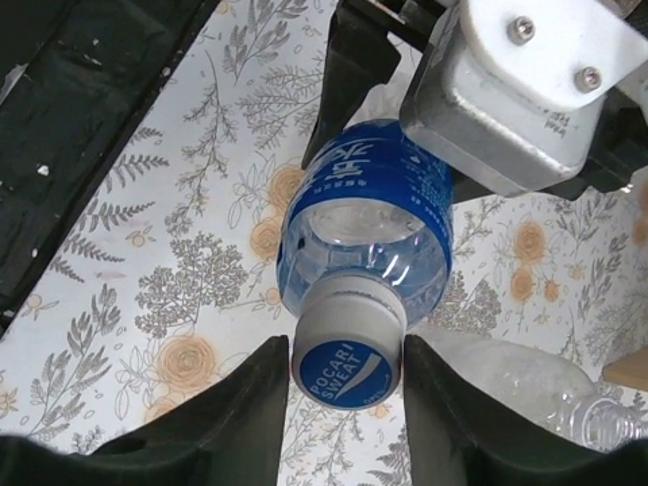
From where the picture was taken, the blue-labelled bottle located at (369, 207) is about 172 mm away.
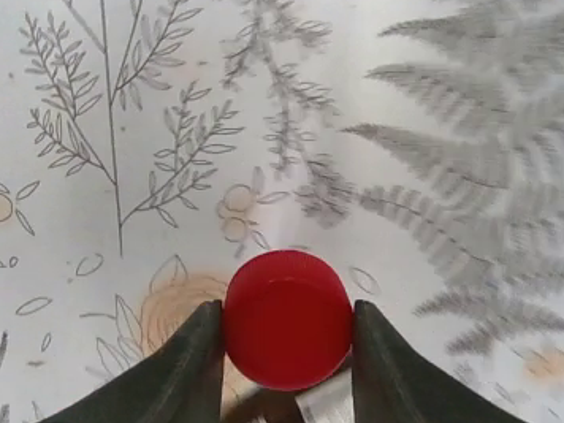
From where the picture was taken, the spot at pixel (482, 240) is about 204 mm away.
